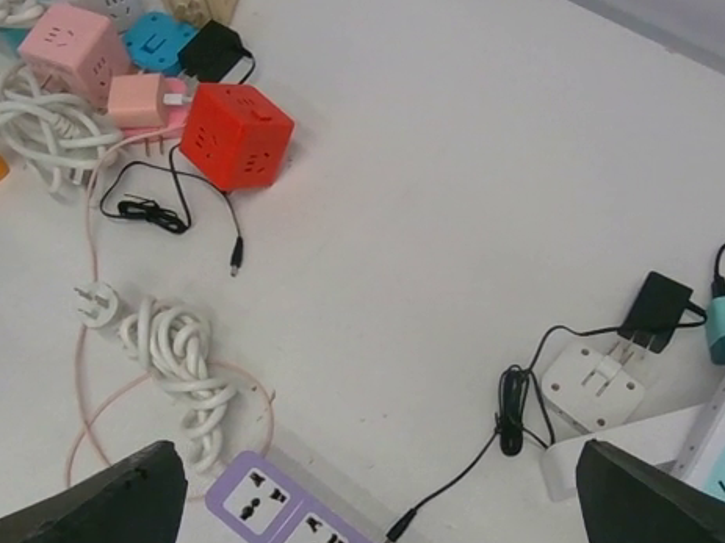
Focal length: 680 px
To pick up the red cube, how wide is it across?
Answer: About 7.6 cm
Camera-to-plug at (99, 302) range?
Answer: About 48.1 cm
